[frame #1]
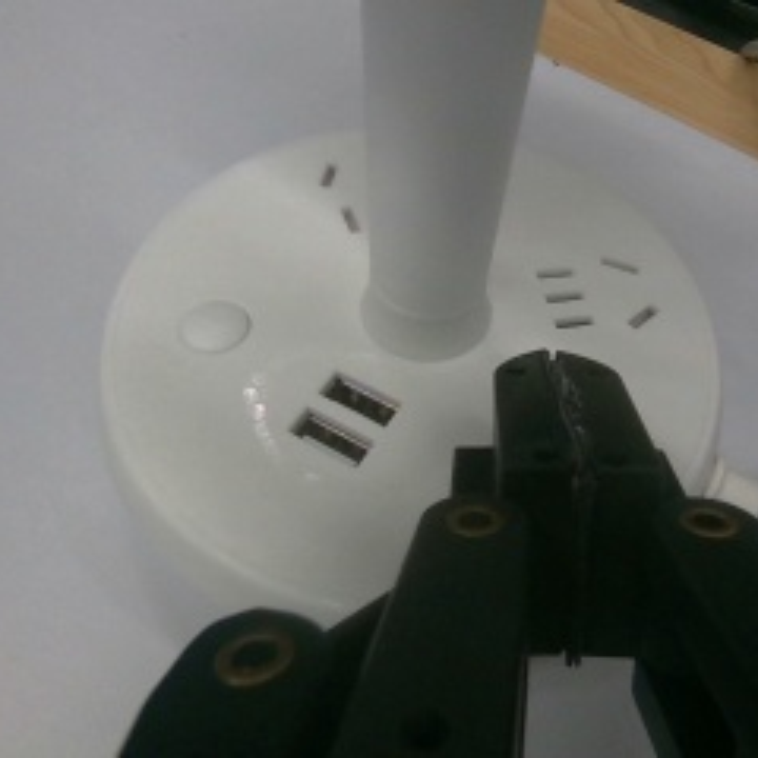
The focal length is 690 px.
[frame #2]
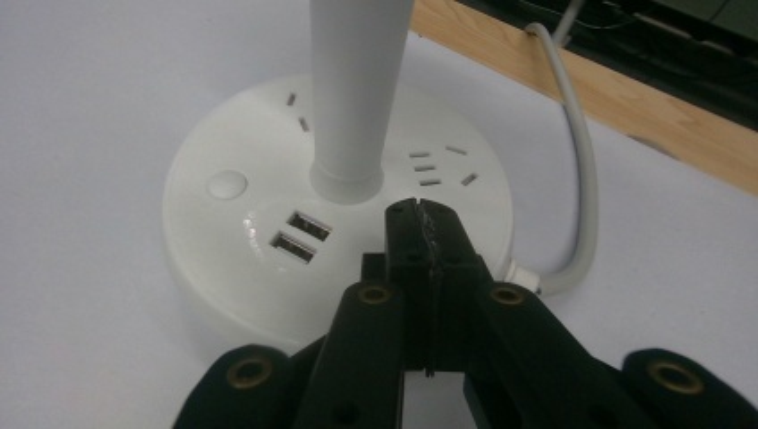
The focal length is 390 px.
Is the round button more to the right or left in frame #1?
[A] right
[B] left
B
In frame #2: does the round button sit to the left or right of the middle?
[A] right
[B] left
B
